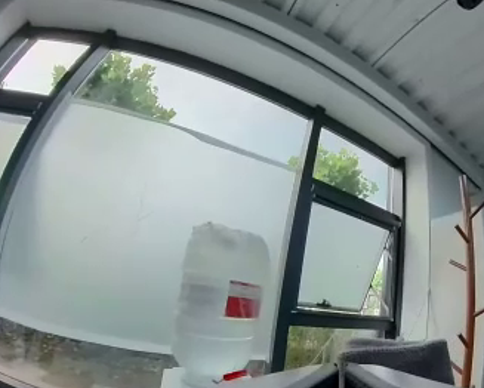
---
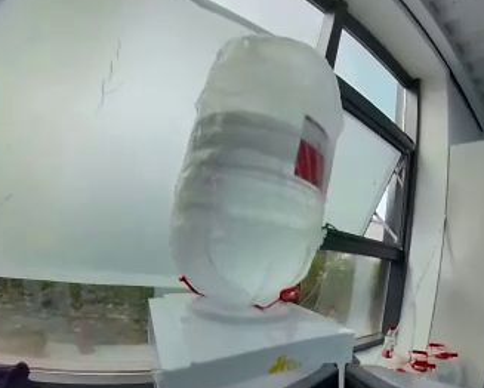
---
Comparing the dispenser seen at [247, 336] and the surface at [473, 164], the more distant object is the surface at [473, 164].
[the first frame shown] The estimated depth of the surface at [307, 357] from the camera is 1.110 m.
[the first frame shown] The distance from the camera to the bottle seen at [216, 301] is 0.576 m.
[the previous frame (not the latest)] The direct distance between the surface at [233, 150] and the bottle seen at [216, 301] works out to 1.069 m.
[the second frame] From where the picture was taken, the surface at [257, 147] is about 0.310 m away.
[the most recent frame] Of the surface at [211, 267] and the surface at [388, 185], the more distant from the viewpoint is the surface at [388, 185].
